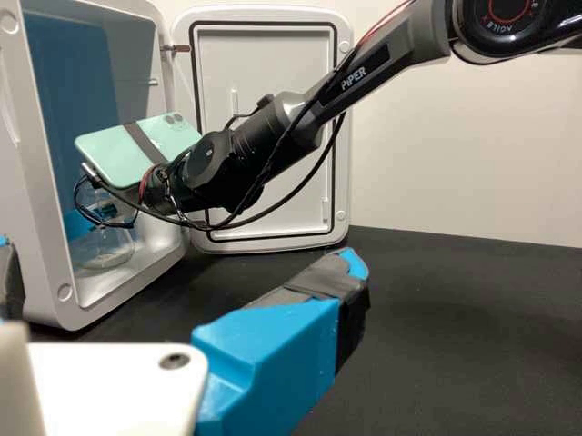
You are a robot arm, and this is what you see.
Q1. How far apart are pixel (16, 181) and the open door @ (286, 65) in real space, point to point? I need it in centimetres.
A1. approx 38.4 cm

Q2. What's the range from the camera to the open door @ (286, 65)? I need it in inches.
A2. I'd say 23.8 in.

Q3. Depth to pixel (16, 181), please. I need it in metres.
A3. Depth: 0.388 m.

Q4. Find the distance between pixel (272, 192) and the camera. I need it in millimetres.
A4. Approximately 663 mm.

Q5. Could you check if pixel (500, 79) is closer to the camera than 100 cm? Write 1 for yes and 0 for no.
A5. 1

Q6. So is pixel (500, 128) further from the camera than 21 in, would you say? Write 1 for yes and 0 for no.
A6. 1

